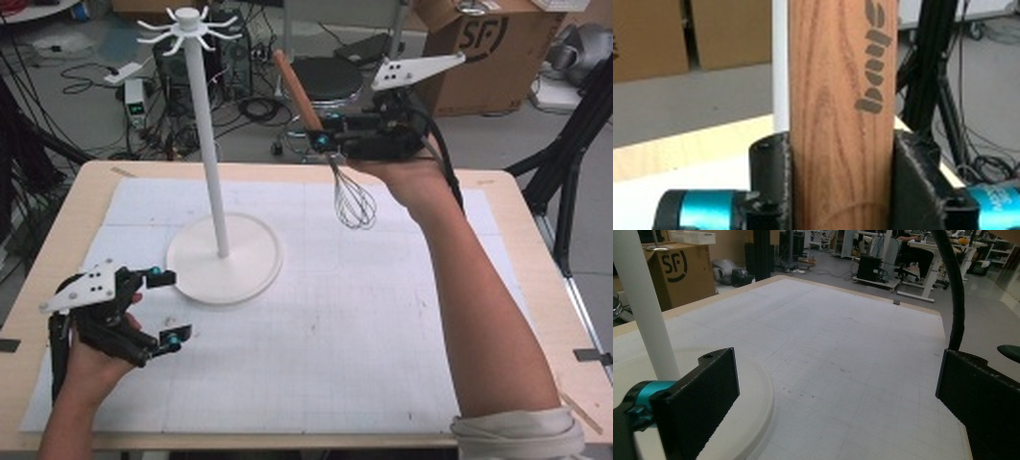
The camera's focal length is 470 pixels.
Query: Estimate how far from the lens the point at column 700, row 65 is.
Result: About 2.15 m
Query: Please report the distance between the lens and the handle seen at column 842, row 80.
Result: About 0.09 m
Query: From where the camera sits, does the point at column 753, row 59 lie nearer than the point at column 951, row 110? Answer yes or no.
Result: No
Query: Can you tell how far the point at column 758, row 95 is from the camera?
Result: About 1.95 m
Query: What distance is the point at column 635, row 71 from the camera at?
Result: About 2.01 m
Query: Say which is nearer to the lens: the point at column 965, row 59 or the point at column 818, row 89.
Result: The point at column 818, row 89
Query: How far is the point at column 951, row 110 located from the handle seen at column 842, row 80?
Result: About 1.45 m
